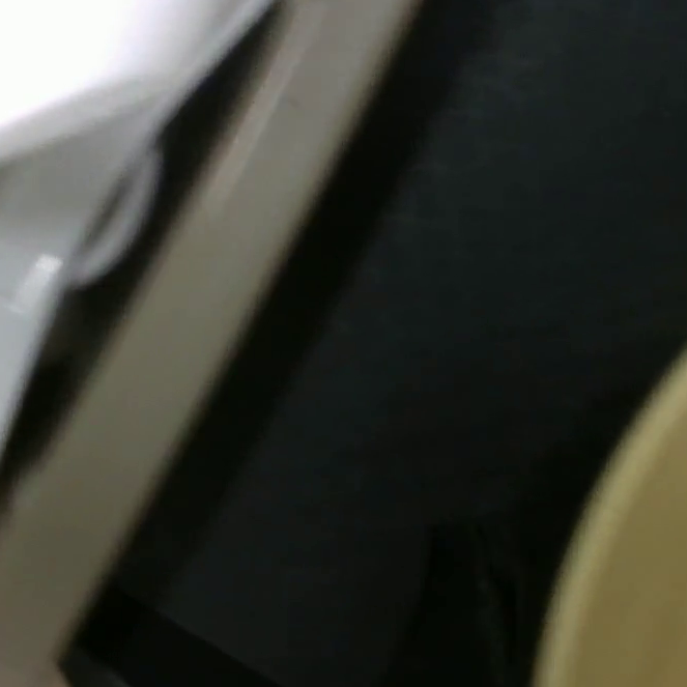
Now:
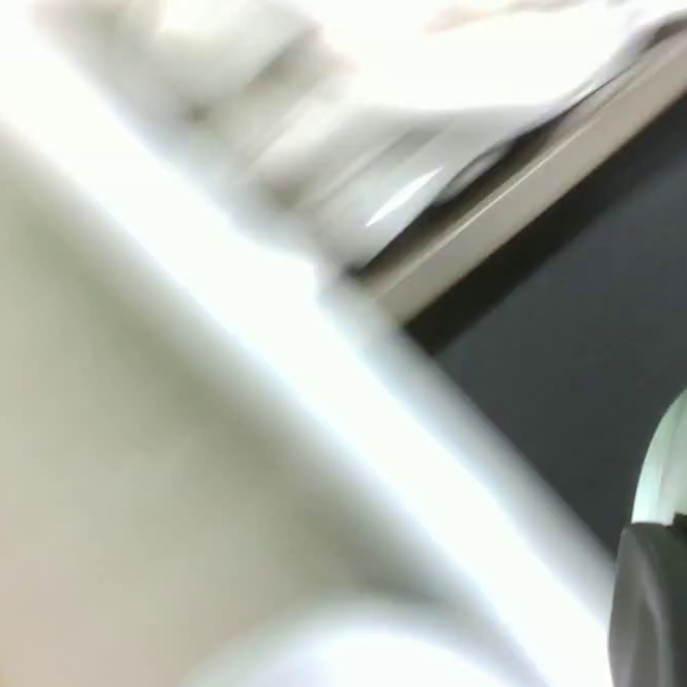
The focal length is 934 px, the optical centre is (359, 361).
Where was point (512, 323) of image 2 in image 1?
[305, 443]
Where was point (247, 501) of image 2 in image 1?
out of view
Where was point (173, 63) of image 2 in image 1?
out of view
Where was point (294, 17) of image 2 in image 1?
out of view
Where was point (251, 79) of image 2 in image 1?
out of view
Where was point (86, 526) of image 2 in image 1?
out of view
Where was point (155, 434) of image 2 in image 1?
out of view
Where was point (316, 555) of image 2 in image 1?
out of view
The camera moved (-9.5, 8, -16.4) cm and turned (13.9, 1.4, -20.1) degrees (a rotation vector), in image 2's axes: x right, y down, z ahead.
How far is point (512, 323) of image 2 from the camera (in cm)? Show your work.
Same point in image 1: (305, 443)
Lens distortion: small
With the camera's turn undone = (305, 443) rotated by (-13.9, -1.4, 20.1) degrees = (212, 647)
Disparity in y = 647 − 323 = 324 px
Pixels from centre = 647 − 361 = 286 px
Depth = (focal length × move down − pixels from centre × move ahead) ÷ disparity = (934 × 8 − 286 × (-16.4)) ÷ 324 = (7472 − (-4690.4)) ÷ 324 = 12162.4 ÷ 324 = 37.5 cm
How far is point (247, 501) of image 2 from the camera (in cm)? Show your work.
Same point in image 1: out of view, so can't triangulate
Depth by eye ≈ 36.3 cm
